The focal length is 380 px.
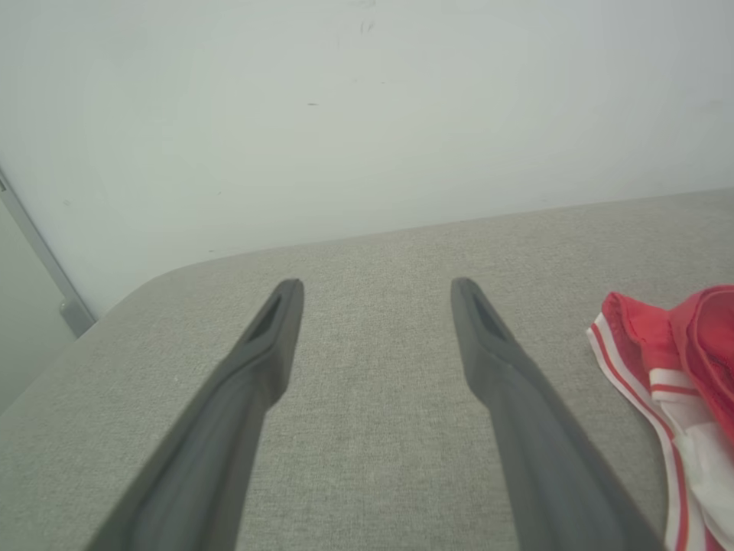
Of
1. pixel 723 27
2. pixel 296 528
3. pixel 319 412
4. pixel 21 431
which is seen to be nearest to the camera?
pixel 296 528

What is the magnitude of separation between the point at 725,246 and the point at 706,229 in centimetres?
3.9

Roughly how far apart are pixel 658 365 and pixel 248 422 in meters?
0.21

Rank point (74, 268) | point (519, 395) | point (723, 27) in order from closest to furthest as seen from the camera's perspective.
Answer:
point (519, 395) < point (723, 27) < point (74, 268)

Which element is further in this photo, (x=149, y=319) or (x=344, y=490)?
(x=149, y=319)

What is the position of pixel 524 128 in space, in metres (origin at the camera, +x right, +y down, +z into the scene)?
(0.261, -0.245, 0.591)

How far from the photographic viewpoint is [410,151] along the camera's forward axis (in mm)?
627

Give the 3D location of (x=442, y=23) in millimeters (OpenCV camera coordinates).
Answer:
(112, -374, 527)

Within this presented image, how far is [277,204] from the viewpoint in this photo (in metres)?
0.70

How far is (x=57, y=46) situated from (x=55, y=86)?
2.56 inches

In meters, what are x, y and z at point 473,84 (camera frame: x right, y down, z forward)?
(0.169, -0.302, 0.565)

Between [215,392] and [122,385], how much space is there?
324 mm

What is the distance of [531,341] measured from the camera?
265 millimetres

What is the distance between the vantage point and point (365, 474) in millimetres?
216

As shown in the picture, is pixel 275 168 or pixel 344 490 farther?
pixel 275 168

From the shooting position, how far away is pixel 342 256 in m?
0.46

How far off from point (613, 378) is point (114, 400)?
37.6 cm

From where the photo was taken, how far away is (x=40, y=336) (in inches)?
30.22

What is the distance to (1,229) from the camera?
703mm

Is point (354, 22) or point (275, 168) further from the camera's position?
point (275, 168)

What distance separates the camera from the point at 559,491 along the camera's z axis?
2.17 inches

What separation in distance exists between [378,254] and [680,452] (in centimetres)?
32.6

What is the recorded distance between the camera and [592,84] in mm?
548
